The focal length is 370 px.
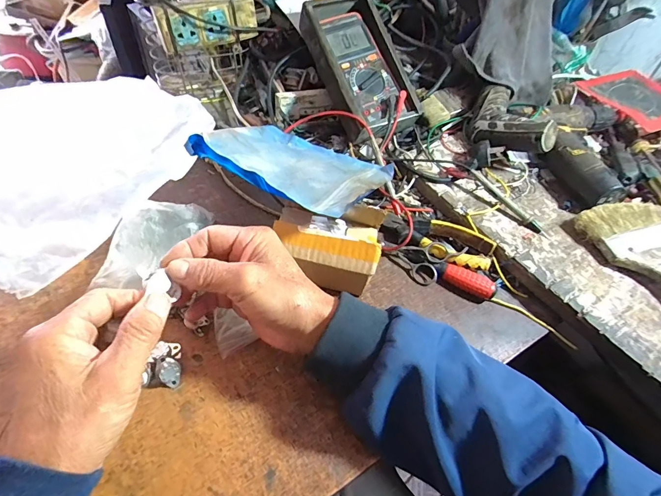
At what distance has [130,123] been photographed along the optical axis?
0.428 metres

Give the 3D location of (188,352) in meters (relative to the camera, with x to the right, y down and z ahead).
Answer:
(-0.132, 0.097, 0.344)

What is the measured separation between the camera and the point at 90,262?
39.0 centimetres

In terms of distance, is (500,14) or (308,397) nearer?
(308,397)

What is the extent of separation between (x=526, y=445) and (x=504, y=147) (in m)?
0.391

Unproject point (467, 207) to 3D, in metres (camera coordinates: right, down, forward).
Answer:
(0.180, -0.053, 0.479)

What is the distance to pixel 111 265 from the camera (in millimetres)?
372

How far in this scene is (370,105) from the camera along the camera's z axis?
0.534 meters

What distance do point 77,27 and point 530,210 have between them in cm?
210.5

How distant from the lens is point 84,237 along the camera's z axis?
38.5cm

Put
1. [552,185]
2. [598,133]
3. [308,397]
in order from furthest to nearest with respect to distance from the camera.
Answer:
[598,133] → [552,185] → [308,397]

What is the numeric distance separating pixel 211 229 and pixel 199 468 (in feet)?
0.618

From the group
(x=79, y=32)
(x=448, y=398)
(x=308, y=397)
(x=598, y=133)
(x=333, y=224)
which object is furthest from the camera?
(x=79, y=32)

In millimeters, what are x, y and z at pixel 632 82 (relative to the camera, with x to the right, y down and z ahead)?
(693, -379, 832)

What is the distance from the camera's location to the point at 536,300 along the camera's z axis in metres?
0.424

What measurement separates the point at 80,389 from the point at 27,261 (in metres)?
0.188

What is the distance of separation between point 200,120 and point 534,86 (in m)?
0.577

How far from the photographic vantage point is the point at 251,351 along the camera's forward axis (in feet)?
1.153

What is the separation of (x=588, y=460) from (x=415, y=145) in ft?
1.394

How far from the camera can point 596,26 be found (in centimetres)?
98.4

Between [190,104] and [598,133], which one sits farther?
[598,133]

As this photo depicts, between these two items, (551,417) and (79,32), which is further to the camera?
(79,32)

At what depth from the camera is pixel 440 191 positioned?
49.4cm
